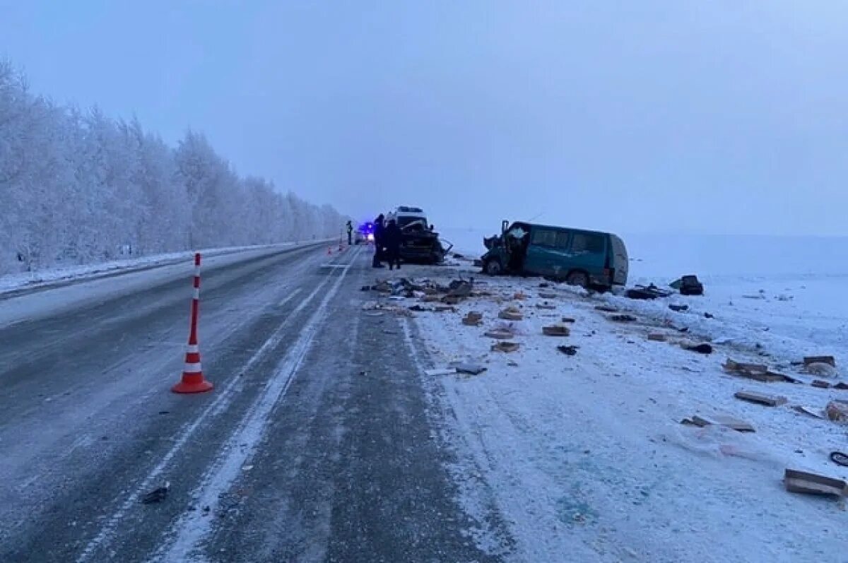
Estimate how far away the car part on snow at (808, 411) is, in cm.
584.8
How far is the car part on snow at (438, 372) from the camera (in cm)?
689.1
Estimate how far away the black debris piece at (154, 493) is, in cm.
353.3
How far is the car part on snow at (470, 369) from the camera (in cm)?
690.6
